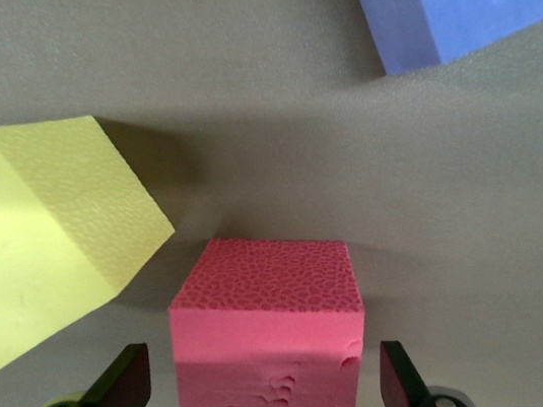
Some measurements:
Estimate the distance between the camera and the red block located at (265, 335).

about 12.3 cm

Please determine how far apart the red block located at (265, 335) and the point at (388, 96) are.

about 10.3 cm

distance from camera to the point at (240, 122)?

about 16.2 cm

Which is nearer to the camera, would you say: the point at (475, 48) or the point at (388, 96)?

the point at (475, 48)

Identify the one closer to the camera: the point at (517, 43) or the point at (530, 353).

the point at (517, 43)

